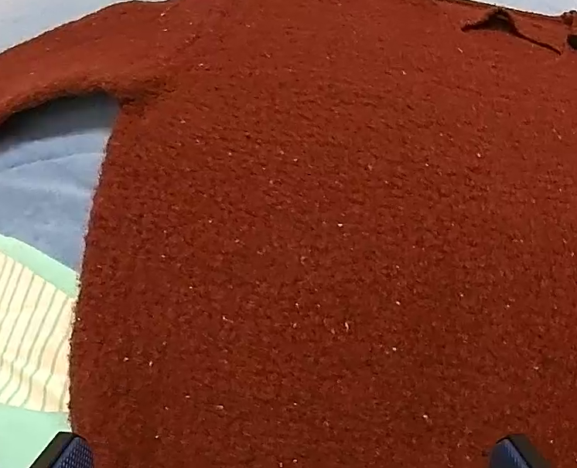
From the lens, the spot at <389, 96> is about 281 mm away.
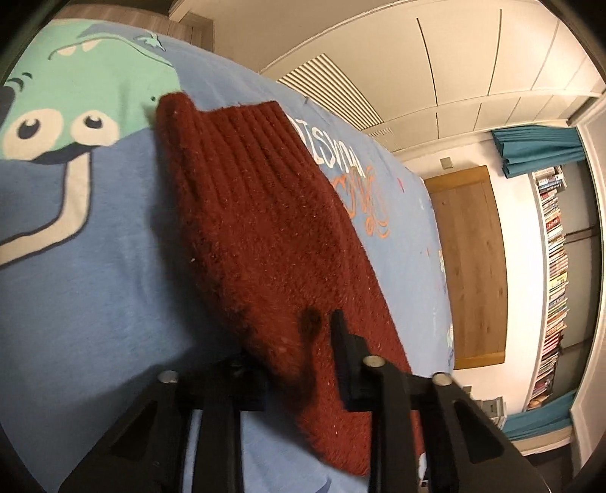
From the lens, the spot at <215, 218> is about 90 mm away.
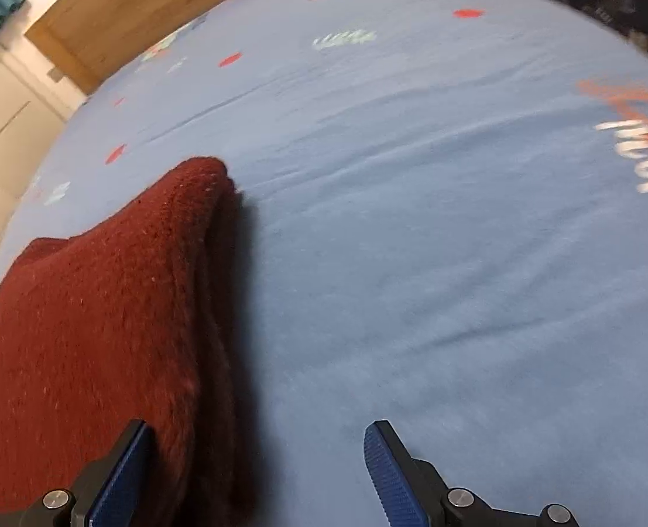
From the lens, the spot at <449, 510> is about 66 mm away.
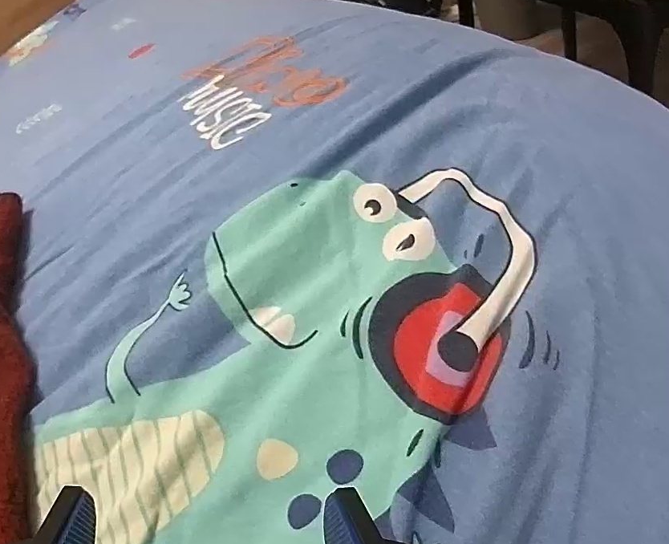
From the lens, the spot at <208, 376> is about 209 mm away.
